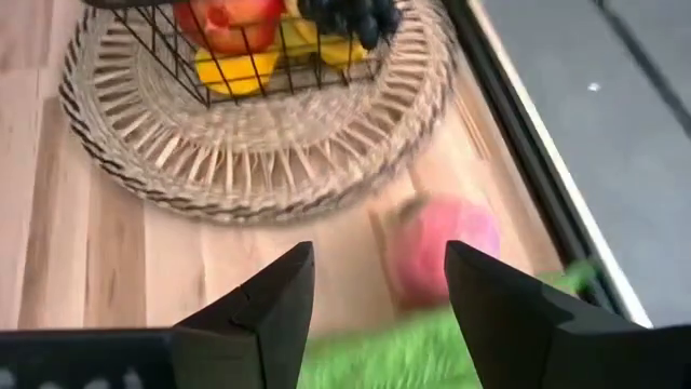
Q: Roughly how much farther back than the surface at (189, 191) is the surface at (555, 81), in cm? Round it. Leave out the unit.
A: 112
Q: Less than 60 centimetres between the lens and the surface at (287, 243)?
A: Yes
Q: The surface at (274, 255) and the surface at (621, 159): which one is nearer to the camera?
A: surface at (274, 255)
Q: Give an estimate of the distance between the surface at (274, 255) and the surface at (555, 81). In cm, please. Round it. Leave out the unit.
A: 152
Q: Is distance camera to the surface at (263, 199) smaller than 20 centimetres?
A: No
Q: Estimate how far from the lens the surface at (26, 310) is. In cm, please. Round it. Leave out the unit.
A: 25
